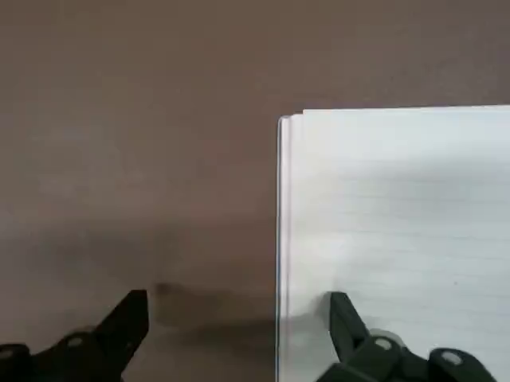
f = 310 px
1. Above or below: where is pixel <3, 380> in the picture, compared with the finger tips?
below
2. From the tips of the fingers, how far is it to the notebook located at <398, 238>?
0.081 meters
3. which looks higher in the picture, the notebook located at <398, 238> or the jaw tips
the notebook located at <398, 238>
